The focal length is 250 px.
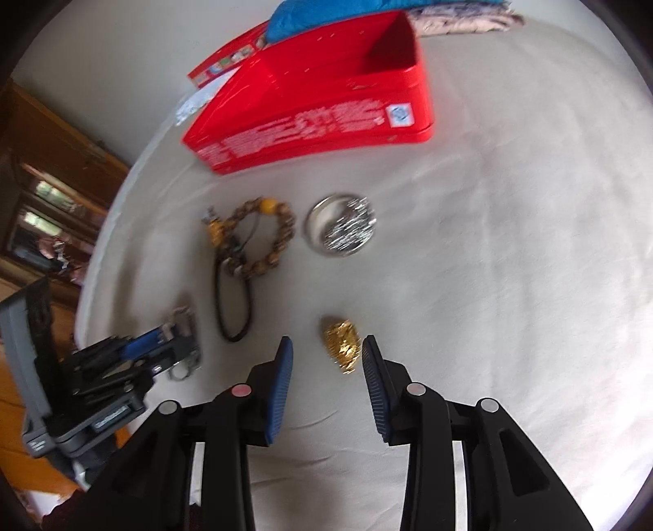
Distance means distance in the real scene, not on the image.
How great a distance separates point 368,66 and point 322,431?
389 millimetres

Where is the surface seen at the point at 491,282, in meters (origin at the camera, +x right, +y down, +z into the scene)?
(0.093, 0.003, 0.119)

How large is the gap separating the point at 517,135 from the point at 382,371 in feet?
0.68

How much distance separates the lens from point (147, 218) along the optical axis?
1.100ft

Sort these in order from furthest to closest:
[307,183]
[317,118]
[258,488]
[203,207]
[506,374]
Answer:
1. [203,207]
2. [307,183]
3. [317,118]
4. [258,488]
5. [506,374]

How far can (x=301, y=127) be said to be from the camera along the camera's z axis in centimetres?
17.8

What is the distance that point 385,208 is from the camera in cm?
16.2

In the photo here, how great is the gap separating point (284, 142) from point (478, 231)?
174 millimetres

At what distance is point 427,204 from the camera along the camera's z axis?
150 millimetres

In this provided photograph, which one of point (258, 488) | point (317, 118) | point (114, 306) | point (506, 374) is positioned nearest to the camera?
point (506, 374)

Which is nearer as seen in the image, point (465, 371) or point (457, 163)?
point (465, 371)

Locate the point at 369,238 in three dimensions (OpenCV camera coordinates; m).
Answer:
(0.028, -0.025, 0.159)

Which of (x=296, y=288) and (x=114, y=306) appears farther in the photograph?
(x=114, y=306)

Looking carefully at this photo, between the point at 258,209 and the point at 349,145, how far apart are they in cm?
9.5

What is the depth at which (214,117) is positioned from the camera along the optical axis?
0.24 m

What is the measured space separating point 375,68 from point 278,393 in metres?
0.35

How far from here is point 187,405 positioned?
17.7 cm

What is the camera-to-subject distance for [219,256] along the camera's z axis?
0.693 feet

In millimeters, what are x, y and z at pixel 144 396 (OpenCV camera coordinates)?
(-116, 75, 116)

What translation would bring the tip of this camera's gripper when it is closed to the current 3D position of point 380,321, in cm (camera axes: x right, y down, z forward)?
(3.0, -1.2, 1.1)

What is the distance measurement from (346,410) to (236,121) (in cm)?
23.6

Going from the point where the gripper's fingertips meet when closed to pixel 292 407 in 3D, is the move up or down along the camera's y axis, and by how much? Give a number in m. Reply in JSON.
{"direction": "down", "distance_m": 0.045}

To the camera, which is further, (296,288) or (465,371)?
(296,288)

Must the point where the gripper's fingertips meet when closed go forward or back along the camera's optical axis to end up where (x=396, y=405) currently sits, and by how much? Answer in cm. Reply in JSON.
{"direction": "back", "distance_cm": 6.0}

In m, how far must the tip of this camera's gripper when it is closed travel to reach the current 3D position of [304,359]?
0.03

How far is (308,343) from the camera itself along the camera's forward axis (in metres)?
0.15

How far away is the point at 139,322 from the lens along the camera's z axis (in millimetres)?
249
